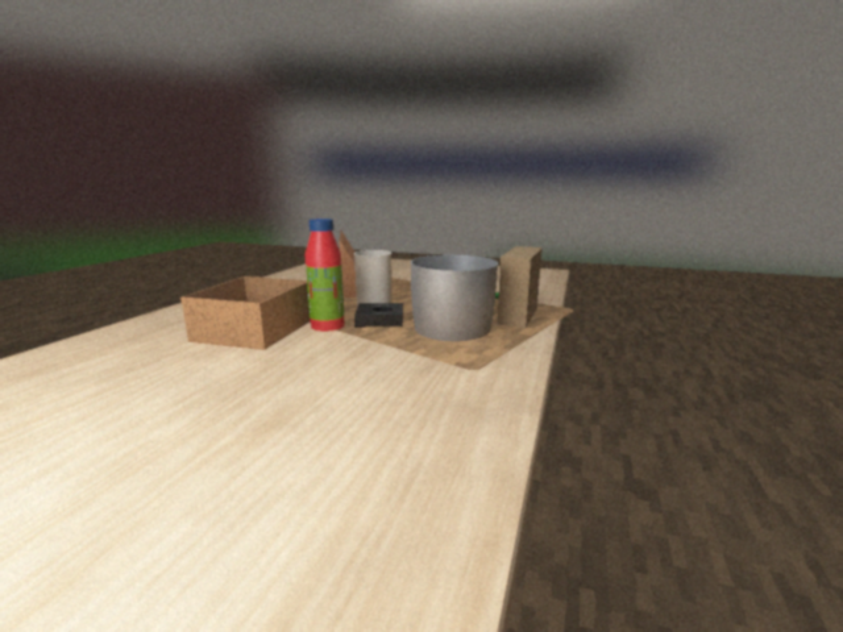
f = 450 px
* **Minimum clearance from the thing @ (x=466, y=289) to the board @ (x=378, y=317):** 0.5in
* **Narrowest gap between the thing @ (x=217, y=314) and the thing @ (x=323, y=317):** 0.3in
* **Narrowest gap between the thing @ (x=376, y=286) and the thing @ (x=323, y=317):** 2.6in
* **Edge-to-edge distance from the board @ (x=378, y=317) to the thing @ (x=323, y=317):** 0.5in
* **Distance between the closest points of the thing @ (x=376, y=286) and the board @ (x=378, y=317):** 1.0in
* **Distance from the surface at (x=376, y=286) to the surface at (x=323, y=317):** 4.6in
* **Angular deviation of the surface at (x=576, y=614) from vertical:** 90 degrees
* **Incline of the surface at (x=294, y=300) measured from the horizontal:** 90 degrees
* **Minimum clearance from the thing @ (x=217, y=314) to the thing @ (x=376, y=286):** 3.2in
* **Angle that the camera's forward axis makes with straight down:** 73 degrees
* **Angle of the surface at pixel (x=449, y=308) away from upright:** 3 degrees
